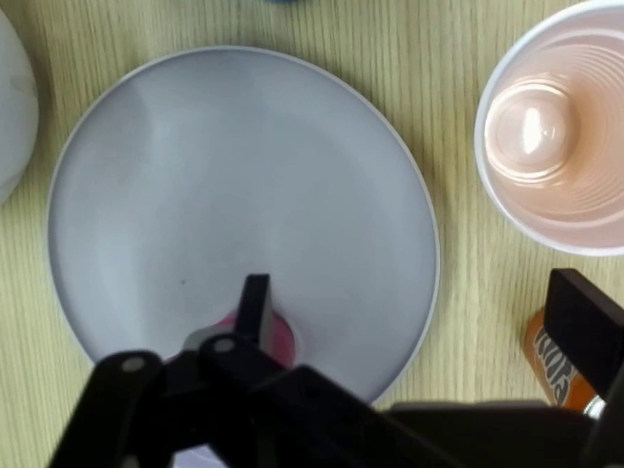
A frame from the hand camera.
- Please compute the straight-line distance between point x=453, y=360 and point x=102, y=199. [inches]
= 10.1
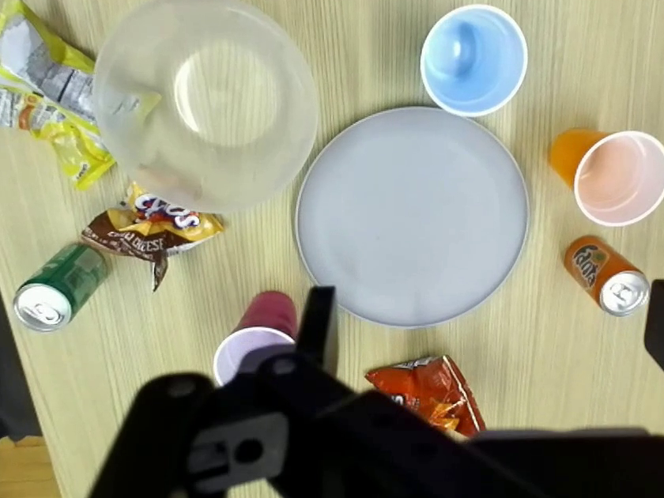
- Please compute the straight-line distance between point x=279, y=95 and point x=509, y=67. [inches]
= 9.2
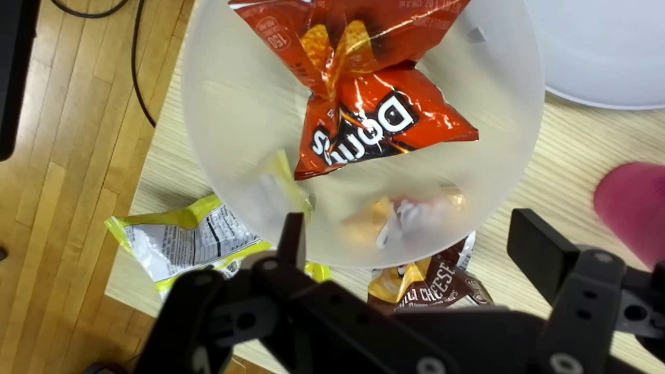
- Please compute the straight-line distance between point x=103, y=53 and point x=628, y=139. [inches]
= 47.1
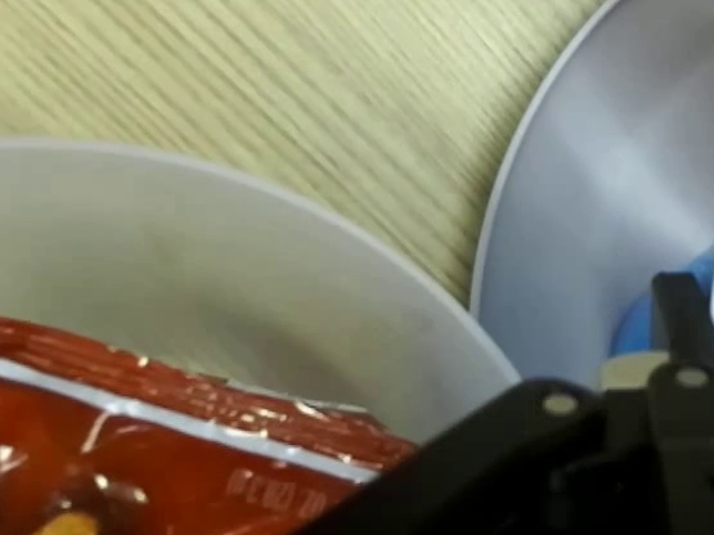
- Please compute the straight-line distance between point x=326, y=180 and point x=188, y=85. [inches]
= 1.7
